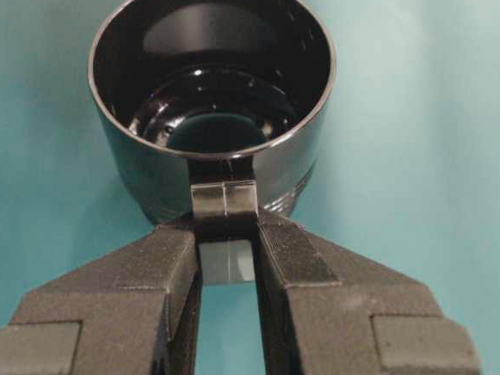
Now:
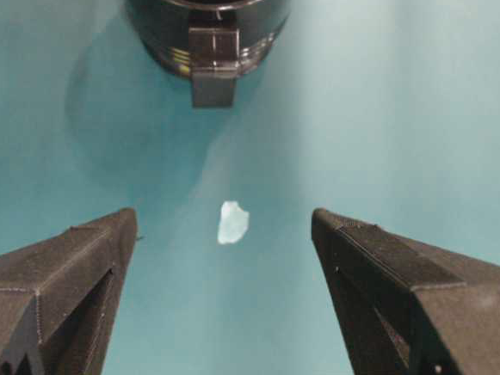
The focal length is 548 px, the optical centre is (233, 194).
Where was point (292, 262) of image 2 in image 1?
out of view
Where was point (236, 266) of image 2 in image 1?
out of view
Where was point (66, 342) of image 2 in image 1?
on the gripper
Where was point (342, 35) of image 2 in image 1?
[381, 162]
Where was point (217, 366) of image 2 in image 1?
out of view
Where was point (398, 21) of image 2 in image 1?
[448, 135]
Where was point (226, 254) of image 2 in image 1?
out of view
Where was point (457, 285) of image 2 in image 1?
on the gripper
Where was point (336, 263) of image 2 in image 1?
on the gripper
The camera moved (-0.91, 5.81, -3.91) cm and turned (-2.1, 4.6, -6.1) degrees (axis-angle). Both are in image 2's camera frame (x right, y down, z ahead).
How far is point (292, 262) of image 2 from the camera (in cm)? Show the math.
In image 1: out of view, so can't triangulate
Depth ≈ 22.7 cm
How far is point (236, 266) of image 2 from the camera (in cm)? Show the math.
In image 1: out of view, so can't triangulate
Depth ≈ 22.6 cm
